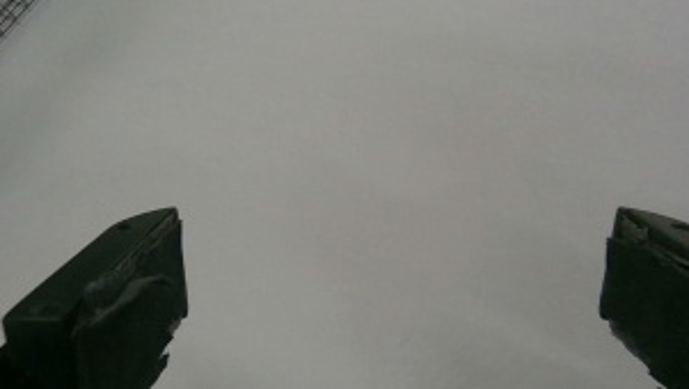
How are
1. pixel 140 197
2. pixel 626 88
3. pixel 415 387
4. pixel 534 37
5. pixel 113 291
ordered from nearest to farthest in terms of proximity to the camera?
pixel 113 291
pixel 415 387
pixel 626 88
pixel 534 37
pixel 140 197

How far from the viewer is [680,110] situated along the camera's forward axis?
0.572 feet

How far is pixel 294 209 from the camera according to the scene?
0.207 meters

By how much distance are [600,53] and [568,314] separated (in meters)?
0.106

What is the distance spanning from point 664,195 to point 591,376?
2.57 inches

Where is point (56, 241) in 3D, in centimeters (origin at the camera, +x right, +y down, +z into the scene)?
(-14.0, 2.3, 24.1)

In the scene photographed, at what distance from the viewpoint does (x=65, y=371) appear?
0.062 meters

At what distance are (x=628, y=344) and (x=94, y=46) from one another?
321 mm

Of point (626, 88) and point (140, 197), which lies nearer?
point (626, 88)

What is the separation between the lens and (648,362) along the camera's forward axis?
0.081 metres

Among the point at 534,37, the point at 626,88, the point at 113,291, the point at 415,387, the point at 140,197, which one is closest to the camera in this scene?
the point at 113,291

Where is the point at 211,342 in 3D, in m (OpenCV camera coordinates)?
(-0.051, 0.057, 0.191)

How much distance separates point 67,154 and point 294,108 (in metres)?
0.132

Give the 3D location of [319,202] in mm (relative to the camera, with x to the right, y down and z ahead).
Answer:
(-10, 3, 205)

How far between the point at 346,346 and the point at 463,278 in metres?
0.047

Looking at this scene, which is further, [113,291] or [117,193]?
[117,193]

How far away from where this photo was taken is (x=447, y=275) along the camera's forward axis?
174 millimetres

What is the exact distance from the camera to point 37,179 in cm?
26.6

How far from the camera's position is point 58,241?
0.241 metres

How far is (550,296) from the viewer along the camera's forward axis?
160 mm

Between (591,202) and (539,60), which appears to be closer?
(591,202)

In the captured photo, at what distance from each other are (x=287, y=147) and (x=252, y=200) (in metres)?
0.028

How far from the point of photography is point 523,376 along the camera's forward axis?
0.499ft
